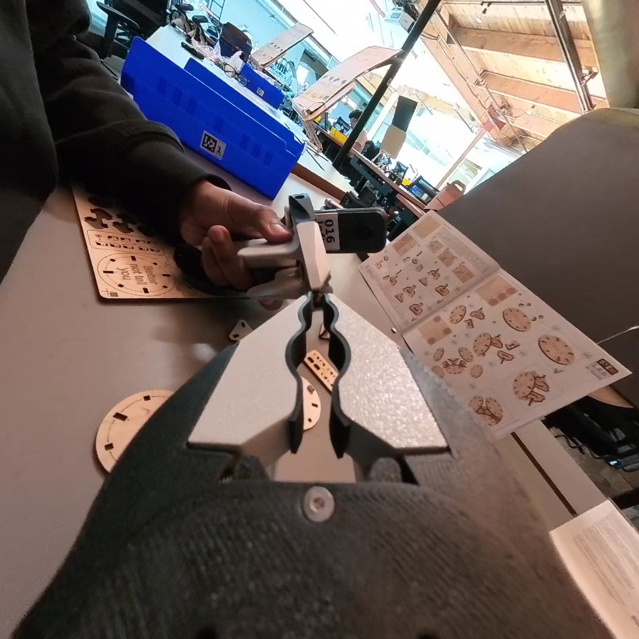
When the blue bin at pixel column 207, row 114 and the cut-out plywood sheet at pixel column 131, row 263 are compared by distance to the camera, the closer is the cut-out plywood sheet.
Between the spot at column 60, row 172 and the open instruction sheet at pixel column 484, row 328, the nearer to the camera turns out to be the spot at column 60, row 172.
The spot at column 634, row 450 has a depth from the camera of 153 cm.
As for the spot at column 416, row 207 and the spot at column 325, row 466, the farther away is the spot at column 416, row 207.
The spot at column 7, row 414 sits 13 cm from the camera.
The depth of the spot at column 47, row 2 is 22 cm.
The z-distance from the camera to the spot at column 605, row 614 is 25 cm.
